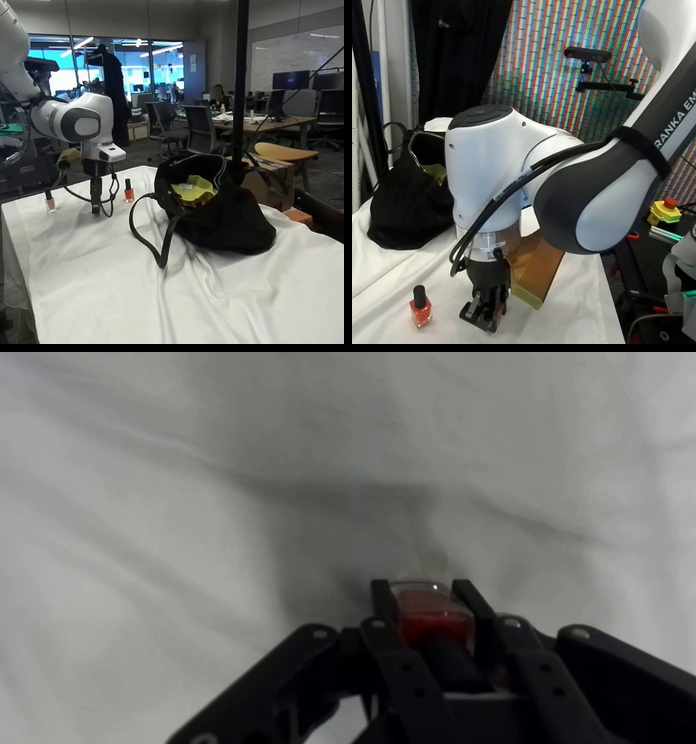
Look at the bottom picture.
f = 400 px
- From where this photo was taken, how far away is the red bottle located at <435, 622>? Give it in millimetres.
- 141 mm
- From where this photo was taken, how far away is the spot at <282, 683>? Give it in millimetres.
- 98 mm
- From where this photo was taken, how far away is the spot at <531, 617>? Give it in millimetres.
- 184 mm
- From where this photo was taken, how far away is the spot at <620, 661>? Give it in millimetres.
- 106 mm
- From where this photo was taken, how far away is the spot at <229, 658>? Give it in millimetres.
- 185 mm
